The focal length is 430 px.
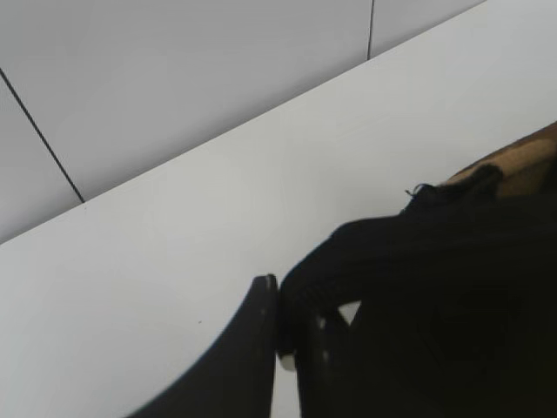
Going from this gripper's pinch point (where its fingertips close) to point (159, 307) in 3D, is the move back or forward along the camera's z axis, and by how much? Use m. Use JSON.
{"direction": "forward", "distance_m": 0.213}

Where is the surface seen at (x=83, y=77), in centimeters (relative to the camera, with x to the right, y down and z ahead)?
(-18.2, -11.0, 39.4)

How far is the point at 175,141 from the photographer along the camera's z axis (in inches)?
19.06

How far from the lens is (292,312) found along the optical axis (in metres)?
0.098

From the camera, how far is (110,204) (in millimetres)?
406

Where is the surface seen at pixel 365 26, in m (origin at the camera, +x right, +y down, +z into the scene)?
(0.105, -0.214, 0.538)

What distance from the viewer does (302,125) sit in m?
0.478

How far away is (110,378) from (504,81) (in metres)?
0.509

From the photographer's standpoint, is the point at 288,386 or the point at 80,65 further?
the point at 80,65

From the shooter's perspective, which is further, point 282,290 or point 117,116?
point 117,116

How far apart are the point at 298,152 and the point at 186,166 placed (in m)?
0.117

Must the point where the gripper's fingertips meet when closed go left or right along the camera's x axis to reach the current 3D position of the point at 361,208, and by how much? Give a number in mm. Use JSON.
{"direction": "right", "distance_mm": 72}

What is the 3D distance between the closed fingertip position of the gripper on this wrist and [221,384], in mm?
52

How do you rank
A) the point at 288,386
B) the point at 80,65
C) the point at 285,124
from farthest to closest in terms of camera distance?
the point at 285,124
the point at 80,65
the point at 288,386

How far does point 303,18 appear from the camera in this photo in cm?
48.1

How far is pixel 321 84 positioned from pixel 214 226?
0.242 metres

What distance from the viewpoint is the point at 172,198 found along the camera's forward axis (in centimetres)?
41.0

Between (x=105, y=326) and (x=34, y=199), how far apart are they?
185 mm

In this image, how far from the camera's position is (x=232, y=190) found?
41.7 centimetres

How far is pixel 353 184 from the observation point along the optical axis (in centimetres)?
41.6

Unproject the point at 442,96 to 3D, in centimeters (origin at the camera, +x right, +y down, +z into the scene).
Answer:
(18.7, -11.7, 49.8)

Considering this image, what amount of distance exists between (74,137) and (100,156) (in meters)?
0.033

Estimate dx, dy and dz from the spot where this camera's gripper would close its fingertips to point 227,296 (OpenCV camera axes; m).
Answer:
(-0.045, 0.046, 0.219)

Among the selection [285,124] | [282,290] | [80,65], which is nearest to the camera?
[282,290]

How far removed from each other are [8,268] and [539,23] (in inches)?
27.30

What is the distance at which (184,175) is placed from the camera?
0.431m

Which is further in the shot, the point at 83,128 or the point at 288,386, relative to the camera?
the point at 83,128
